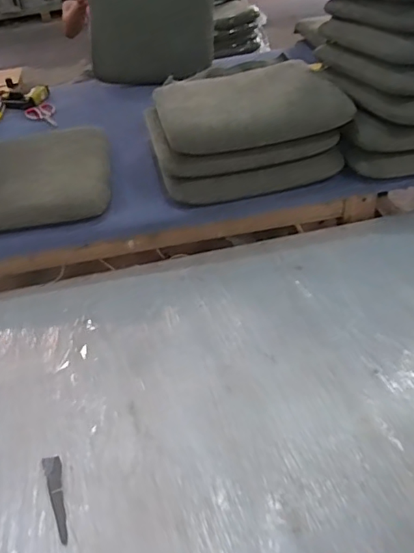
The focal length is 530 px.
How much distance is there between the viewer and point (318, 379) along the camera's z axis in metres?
1.086

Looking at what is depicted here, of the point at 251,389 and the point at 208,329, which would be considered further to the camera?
the point at 208,329

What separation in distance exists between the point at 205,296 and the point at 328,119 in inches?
19.98

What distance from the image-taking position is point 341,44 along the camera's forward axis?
1.394 m

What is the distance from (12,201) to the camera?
1207mm

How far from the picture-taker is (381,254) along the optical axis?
4.326 ft

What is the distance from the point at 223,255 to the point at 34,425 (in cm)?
61.5

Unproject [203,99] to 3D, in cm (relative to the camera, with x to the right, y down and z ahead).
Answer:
(-1.0, -44.0, 129.3)

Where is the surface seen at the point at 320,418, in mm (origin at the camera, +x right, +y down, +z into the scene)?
(203, 257, 1022)

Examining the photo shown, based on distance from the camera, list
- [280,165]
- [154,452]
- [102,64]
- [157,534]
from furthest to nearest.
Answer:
1. [102,64]
2. [280,165]
3. [154,452]
4. [157,534]

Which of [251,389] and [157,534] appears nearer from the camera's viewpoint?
[157,534]

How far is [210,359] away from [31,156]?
0.717 metres

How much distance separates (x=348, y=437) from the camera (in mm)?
997

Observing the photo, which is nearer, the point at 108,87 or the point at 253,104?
the point at 253,104

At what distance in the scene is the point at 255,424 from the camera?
1.015 m

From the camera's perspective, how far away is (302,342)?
115.4 centimetres

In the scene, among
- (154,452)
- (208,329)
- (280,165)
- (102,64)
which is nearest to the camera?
(154,452)

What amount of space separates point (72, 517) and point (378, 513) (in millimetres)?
493

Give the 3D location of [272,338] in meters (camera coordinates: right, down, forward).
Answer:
(0.135, 0.130, 1.168)

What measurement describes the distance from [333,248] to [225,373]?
18.52 inches

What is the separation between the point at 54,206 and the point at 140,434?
1.834 ft

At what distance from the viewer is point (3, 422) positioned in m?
1.038

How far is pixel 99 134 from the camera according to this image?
1.508m
